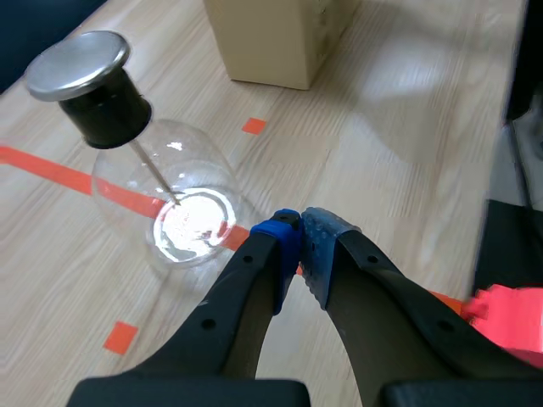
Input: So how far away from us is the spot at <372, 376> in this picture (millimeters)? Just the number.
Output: 86
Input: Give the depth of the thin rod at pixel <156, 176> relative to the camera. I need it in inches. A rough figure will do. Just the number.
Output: 8
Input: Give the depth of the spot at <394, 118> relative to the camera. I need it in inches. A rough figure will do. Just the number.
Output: 12
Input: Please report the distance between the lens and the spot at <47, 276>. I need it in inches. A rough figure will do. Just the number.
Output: 11
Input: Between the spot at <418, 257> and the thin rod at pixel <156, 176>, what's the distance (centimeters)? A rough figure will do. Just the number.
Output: 18
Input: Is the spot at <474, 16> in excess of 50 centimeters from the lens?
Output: No
